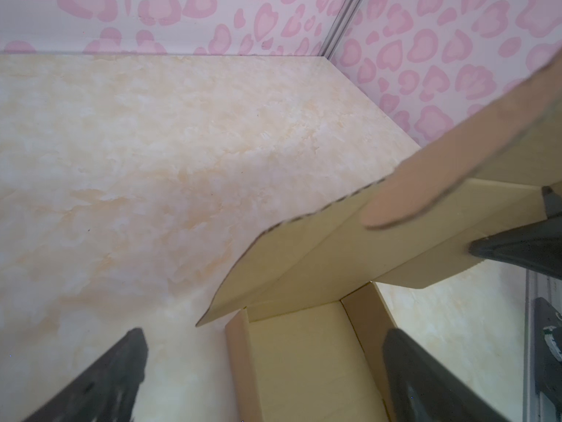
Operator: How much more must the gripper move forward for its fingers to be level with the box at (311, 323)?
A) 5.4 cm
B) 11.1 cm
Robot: B
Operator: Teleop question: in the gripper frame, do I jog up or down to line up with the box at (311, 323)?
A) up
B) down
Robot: B
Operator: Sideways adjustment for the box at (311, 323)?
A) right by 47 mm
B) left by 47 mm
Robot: A
